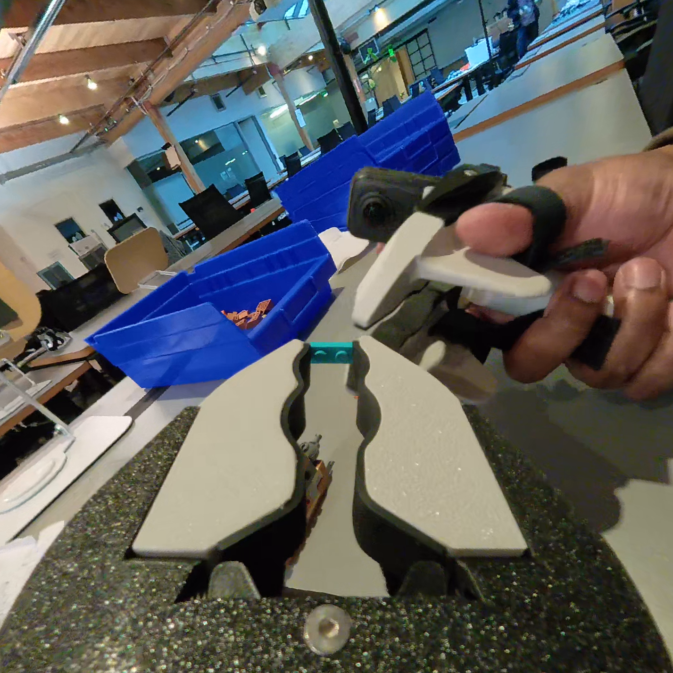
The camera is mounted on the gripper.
**The point at column 645, row 368 or the point at column 37, row 510: which one is nearer the camera?**
The point at column 645, row 368.

**Please identify which of the point at column 391, row 519 and the point at column 427, row 135 is nearest the camera.**
The point at column 391, row 519.

**I want to know how far the point at column 602, row 663 is from the camera.**
4.7 centimetres.

**So how far away from us is the point at column 259, row 339 in this picture?**
39.5 centimetres.

**What's the depth to the point at column 534, row 105?**
146.3 centimetres.

